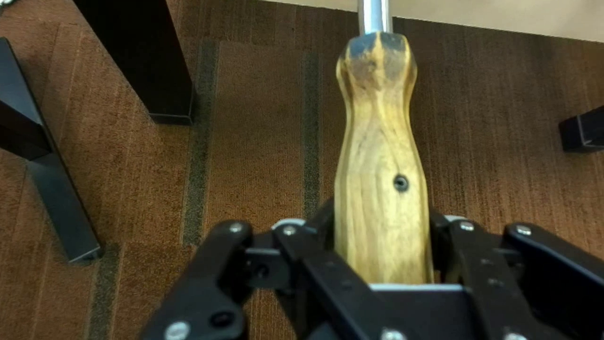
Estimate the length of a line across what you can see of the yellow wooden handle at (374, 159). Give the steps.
Real span ≈ 3.2 cm
Opposite edges: (338, 162), (419, 156)
Span in pixels = sqrt((419 - 338)^2 + (162 - 156)^2) = 81 px
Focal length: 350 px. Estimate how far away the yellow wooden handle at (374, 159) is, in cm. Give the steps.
Depth = focal length * real span / span in pixels = 350 * 3.2 / 81 = 13.8 cm
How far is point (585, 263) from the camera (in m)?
0.103
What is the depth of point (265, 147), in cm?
103.2
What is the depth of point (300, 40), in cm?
113.7
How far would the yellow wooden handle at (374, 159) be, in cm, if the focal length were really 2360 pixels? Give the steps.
Depth = focal length * real span / span in pixels = 2360 * 3.2 / 81 = 93.2 cm
